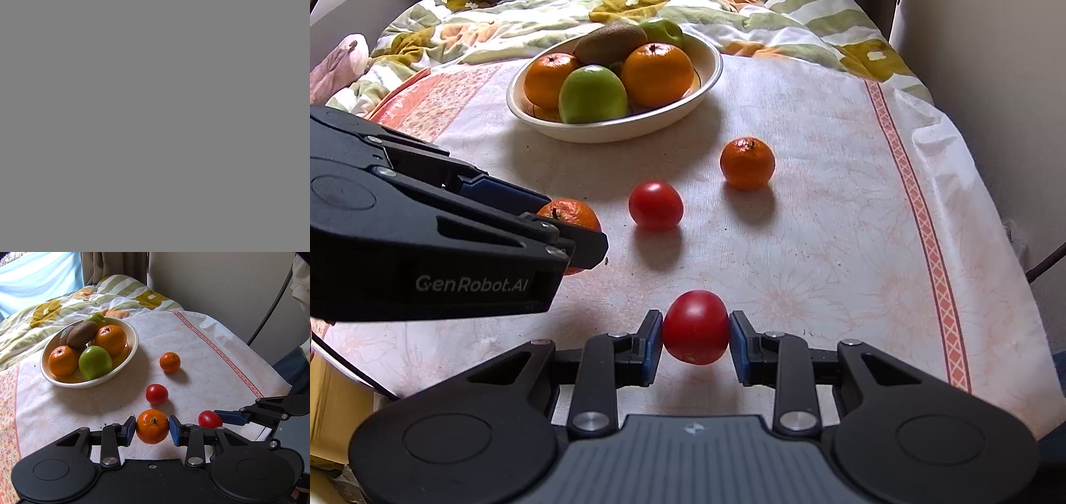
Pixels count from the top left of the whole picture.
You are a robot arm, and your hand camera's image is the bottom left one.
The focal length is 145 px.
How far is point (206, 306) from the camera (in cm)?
79.4
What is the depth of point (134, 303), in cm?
71.4
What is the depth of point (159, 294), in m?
0.787
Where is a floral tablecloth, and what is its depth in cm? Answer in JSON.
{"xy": [203, 360], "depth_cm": 28.5}
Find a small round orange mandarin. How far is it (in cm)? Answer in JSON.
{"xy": [152, 426], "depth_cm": 13.4}
